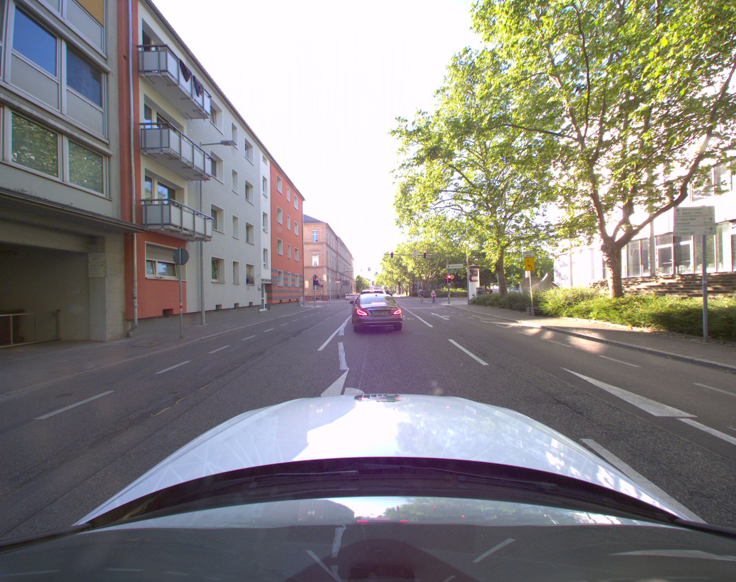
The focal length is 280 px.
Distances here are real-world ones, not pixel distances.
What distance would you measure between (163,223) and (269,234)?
1240cm

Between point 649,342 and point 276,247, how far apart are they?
75.0ft

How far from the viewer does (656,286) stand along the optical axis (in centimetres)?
1607

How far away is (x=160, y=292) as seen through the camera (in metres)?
10.9

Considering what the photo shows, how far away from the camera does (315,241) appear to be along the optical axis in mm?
58075

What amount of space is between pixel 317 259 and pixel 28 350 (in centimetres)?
4207

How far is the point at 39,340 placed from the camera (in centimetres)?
848

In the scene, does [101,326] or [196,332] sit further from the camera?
[196,332]

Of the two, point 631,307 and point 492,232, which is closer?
point 631,307

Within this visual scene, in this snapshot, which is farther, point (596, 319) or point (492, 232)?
point (492, 232)

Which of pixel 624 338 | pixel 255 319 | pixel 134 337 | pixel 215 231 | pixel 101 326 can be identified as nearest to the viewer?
pixel 624 338

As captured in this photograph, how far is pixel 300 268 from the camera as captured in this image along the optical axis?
30.4 meters

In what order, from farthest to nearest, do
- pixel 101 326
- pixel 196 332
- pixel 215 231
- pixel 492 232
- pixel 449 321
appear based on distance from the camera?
pixel 492 232, pixel 215 231, pixel 449 321, pixel 196 332, pixel 101 326

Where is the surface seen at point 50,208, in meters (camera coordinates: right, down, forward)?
(-7.74, -1.91, 6.61)

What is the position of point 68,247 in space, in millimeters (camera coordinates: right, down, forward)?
(-9173, -1238, 8291)

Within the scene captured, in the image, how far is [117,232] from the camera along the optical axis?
9009mm

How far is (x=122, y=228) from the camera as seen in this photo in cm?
855

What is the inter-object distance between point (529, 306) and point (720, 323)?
344 inches

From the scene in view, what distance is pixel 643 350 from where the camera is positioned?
699 cm

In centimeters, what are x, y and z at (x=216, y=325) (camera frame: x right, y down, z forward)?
(-748, 170, 1316)

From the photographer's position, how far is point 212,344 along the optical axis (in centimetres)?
888

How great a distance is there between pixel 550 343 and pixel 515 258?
819 inches

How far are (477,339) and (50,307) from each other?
13953mm
